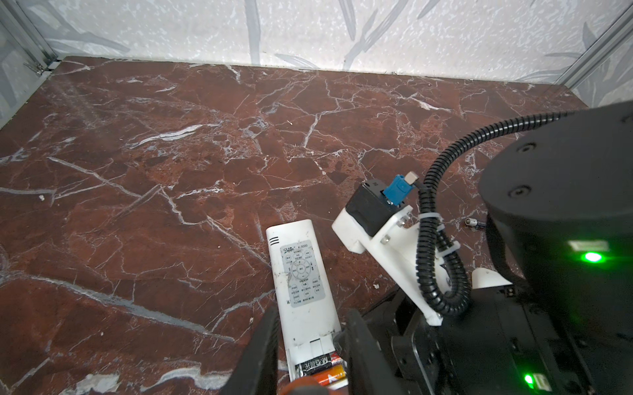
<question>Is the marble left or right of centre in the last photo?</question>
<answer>left</answer>
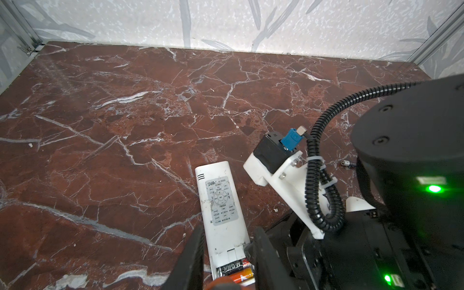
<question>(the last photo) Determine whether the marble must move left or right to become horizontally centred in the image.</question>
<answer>right</answer>
